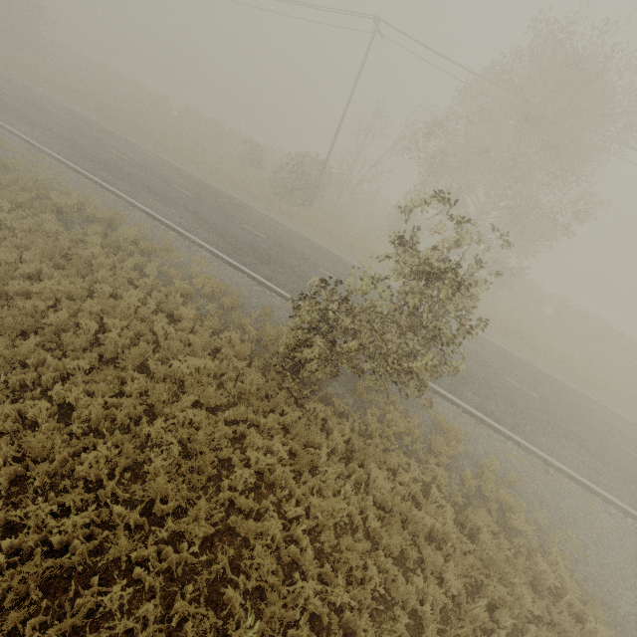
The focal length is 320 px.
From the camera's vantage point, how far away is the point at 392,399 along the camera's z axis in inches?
399

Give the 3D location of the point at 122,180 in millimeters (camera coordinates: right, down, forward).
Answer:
(-10055, -7087, 16375)

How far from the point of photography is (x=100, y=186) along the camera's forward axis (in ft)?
50.2

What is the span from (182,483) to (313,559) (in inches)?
118

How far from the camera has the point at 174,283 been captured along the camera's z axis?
37.6ft

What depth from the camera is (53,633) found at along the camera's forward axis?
13.7 ft

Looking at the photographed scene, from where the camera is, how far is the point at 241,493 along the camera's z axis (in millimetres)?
6754

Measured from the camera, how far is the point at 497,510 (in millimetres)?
8617

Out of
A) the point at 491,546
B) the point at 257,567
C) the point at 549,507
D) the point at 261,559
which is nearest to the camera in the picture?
the point at 261,559

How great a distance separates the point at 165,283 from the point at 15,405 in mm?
5871

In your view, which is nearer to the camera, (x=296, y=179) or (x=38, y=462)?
(x=38, y=462)

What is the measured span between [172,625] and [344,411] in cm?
588

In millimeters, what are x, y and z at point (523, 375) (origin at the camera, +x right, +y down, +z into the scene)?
(9633, 2695, 15000)

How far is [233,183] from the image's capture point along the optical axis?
23.1 m

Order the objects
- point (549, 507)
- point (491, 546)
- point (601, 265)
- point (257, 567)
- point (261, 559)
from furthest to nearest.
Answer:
point (601, 265), point (549, 507), point (491, 546), point (257, 567), point (261, 559)

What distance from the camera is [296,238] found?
18.7 metres

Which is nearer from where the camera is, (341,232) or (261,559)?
(261,559)

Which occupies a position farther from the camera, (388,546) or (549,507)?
(549,507)

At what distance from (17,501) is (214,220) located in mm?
13729

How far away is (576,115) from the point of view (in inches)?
622
